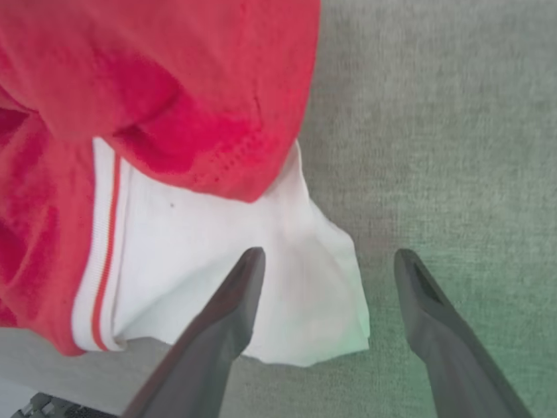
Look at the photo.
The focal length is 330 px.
**What's the depth to the spot at pixel (184,190)? Answer in a sentence.**
Relative to the camera, the spot at pixel (184,190) sits at a depth of 12.6 centimeters.

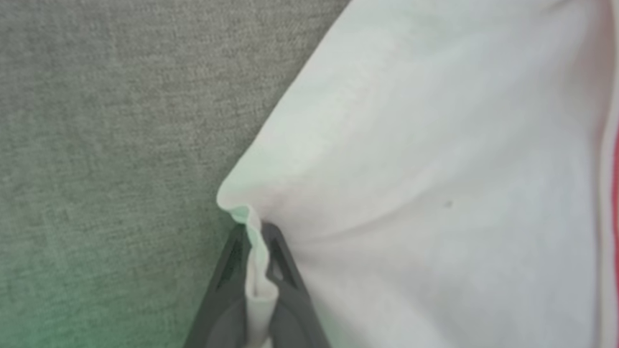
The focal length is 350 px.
**What's the depth to the spot at pixel (304,174)? Answer in a sentence.**
Relative to the camera, the spot at pixel (304,174) sits at a depth of 9.0 centimeters.

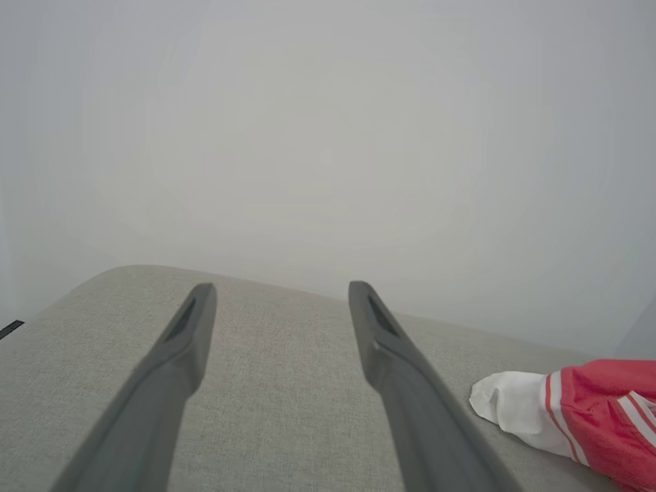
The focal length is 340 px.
**What's the depth to the spot at pixel (490,223)? Answer in a sentence.**
Relative to the camera, the spot at pixel (490,223) sits at a depth of 63.7 centimeters.

